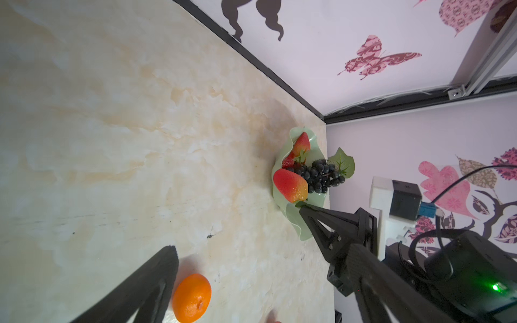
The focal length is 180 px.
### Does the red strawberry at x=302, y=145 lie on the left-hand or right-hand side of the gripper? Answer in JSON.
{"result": "right"}

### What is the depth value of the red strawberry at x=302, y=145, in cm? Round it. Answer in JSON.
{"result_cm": 37}

